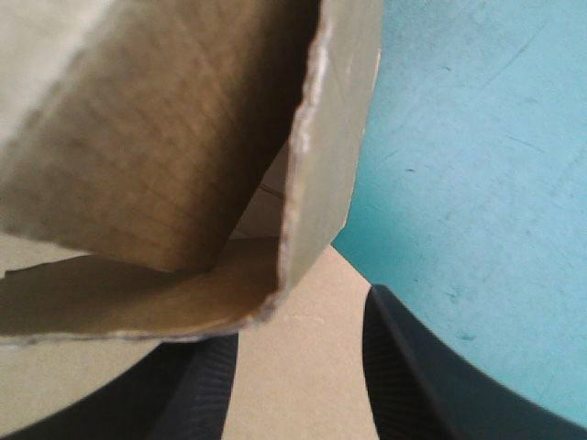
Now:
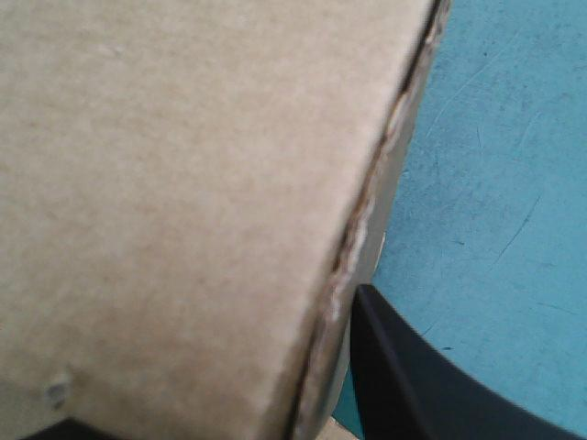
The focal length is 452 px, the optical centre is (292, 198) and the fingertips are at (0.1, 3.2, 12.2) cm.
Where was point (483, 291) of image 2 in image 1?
[459, 120]
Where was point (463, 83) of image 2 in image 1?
out of view
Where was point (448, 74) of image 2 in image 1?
out of view
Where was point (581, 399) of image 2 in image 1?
[523, 229]
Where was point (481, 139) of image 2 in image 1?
out of view
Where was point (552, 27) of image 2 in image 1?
out of view
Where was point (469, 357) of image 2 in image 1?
[429, 180]
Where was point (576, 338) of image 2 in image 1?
[536, 174]
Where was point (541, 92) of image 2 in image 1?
out of view
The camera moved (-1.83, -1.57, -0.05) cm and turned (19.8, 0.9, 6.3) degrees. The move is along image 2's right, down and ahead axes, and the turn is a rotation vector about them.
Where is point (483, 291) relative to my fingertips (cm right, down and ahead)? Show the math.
Same point in image 1: (459, 120)
Lens distortion: small
Corrected for the turn = (459, 120) rotated by (-19.8, -0.9, -6.3) degrees = (449, 260)
Shift in x = 449 - 483 = -34 px
Pixels from centre = 449 - 292 = 157 px
Depth = (focal length * move right - pixels from centre * move ahead) / shift = (452 * (-1.83) - 157 * (-0.05)) / (-34) = (-827.16 - (-7.85)) / (-34) = -819.31 / (-34) = 24.1 cm
Right of the camera = (x - centre x) * depth / focal length = (483 - 292) * 24.1 / 452 = 10.2 cm
Down from the camera = (y - centre y) * depth / focal length = (291 - 198) * 24.1 / 452 = 5.0 cm
Offset = (right, down, depth) - fingertips = (10.2, 5.0, 24.1) - (0.1, 3.2, 12.2) = (10.1, 1.8, 11.9) cm
Between the fingers? no
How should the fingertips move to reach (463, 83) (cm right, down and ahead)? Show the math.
Same point in image 1: out of view, so can't triangulate
Estimated depth: about 27.5 cm
Right of the camera = (x - centre x) * depth / focal length = (463 - 292) * 27.5 / 452 = 10.4 cm
Down from the camera = (y - centre y) * depth / focal length = (83 - 198) * 27.5 / 452 = -7.0 cm
Offset = (right, down, depth) - fingertips = (10.4, -7.0, 27.5) - (0.1, 3.2, 12.2) = (10.3, -10.2, 15.3) cm
Between the fingers? no
